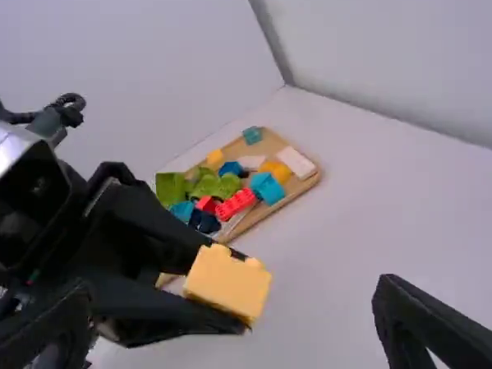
The gripper's remaining advance to be level with the yellow block at pixel (227, 282) is 3cm.
